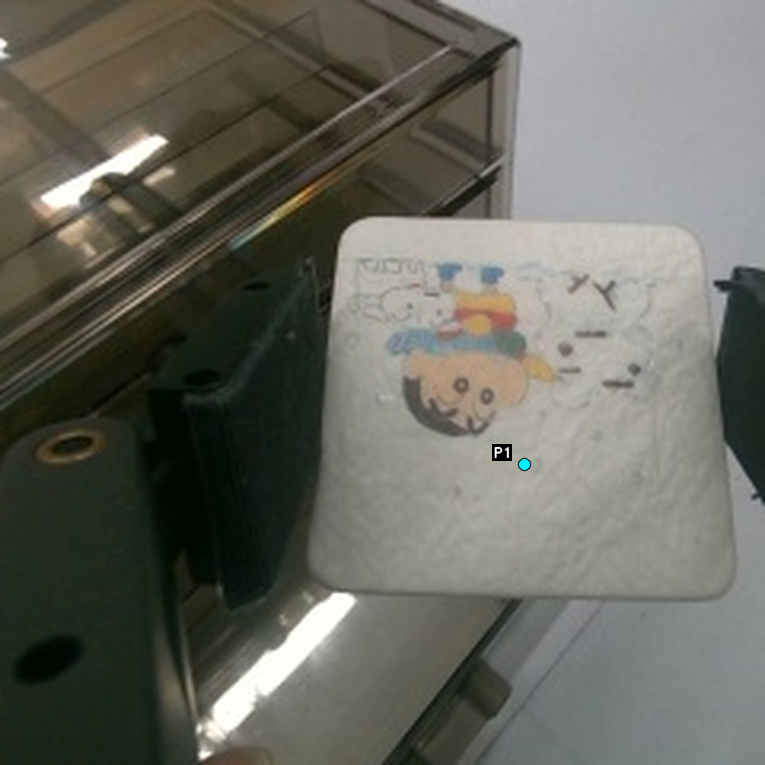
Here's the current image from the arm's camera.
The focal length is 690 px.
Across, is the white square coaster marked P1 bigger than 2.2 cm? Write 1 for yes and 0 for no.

1

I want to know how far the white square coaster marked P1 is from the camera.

~8.7 cm

